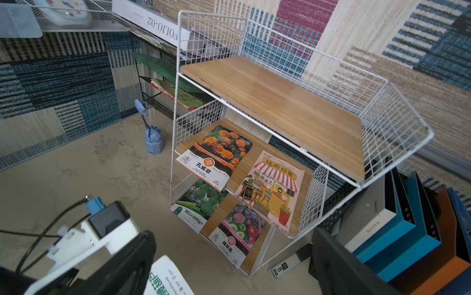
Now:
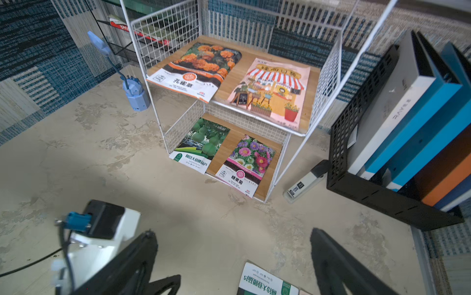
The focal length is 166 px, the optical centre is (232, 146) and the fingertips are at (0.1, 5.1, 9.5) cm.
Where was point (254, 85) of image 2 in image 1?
[259, 181]
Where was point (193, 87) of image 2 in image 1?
[210, 174]
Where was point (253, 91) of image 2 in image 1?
[257, 187]
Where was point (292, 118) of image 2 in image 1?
[285, 221]
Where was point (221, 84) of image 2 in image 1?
[233, 173]
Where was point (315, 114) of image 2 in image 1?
[303, 224]
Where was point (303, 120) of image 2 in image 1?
[293, 224]
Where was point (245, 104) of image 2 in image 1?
[249, 199]
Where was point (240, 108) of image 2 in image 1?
[245, 202]
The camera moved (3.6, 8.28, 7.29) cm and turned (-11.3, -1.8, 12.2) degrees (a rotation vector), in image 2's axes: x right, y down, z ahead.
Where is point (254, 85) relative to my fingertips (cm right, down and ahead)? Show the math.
In image 1: (259, 181)
Lens distortion: small, but non-square pixels can throw off triangulation
Estimated depth ≈ 28.9 cm
Right of the camera ≈ 3.8 cm
Down from the camera ≈ -9.8 cm
From the fingertips = (right, down, depth) − fingertips = (3.8, -9.8, 28.9) − (0.1, 5.1, 9.5) = (3.7, -14.9, 19.4) cm
Between the fingers? no
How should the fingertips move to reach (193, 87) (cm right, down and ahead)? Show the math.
In image 1: (210, 174)
Lens distortion: small, but non-square pixels can throw off triangulation
Estimated depth ≈ 27.1 cm
Right of the camera ≈ -6.4 cm
Down from the camera ≈ -8.9 cm
From the fingertips = (right, down, depth) − fingertips = (-6.4, -8.9, 27.1) − (0.1, 5.1, 9.5) = (-6.5, -14.0, 17.6) cm
Between the fingers? no
